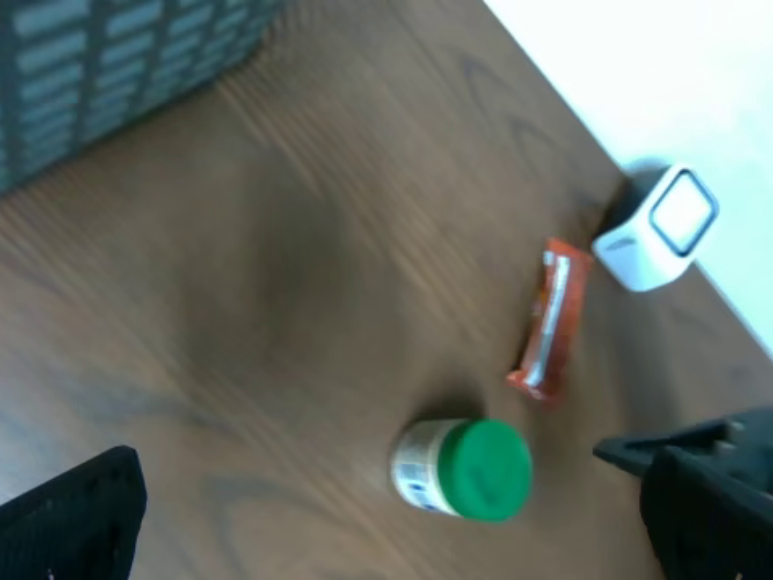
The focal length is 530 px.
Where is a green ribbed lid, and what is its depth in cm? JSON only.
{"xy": [485, 464], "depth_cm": 34.7}
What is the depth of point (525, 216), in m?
0.546
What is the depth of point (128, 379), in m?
0.327
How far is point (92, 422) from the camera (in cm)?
31.2
